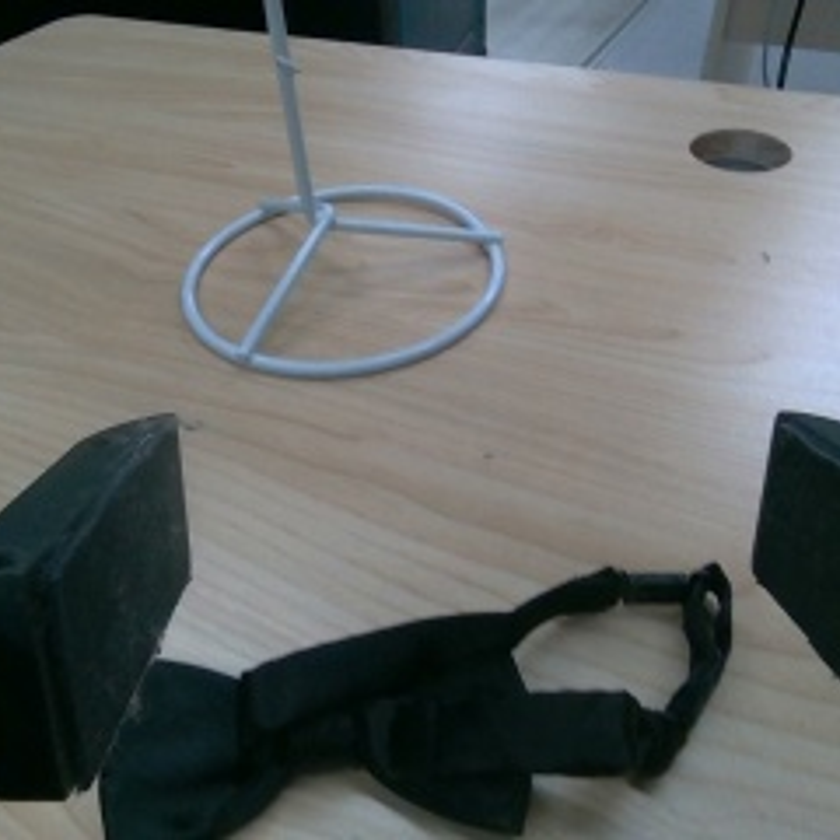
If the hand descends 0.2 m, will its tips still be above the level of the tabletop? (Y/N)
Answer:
N.
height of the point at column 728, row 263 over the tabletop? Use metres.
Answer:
0.000 m.
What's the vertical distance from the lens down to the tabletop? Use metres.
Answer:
0.186 m.
